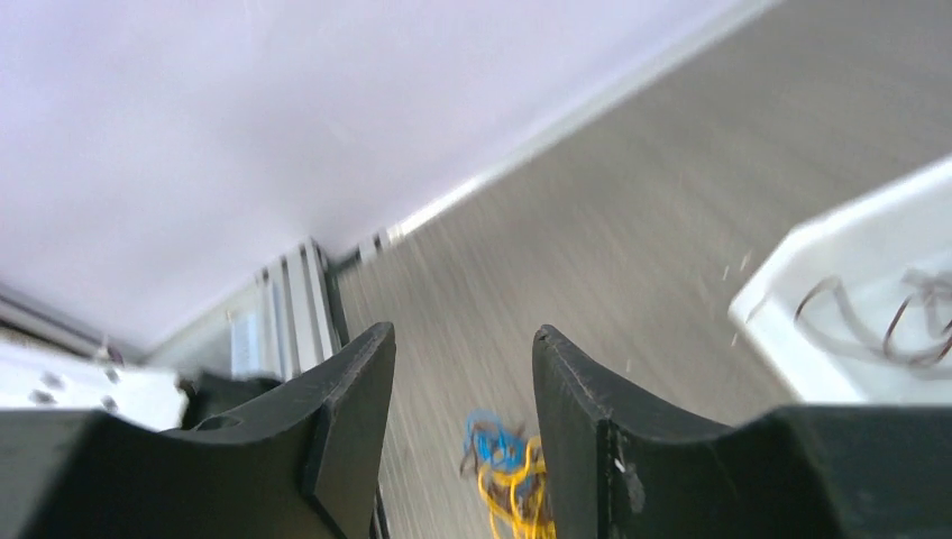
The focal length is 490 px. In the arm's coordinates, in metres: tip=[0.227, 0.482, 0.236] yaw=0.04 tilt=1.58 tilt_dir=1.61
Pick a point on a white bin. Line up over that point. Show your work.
White bin: pixel (880, 236)
Spot straight below the gripper: (608, 513)
Error right in the picture ~ 0.193 m
Error up in the picture ~ 0.114 m
Picture right, in the arm's axes = (cos(yaw), sin(yaw)) = (cos(0.04), sin(0.04)) = (0.999, 0.040)
Picture up, in the arm's axes = (-sin(yaw), cos(yaw)) = (-0.040, 0.999)
Move = error right * picture right + error up * picture up = 0.193 * (0.999, 0.040) + 0.114 * (-0.040, 0.999) = (0.188, 0.122) m
Goal = tip + move = (0.227, 0.482) + (0.188, 0.122) = (0.415, 0.604) m
Distance to move = sqrt(0.188**2 + 0.122**2) = 0.224 m
Lined up before the move (within 0.02 m)? 0.224 >= 0.02, so no
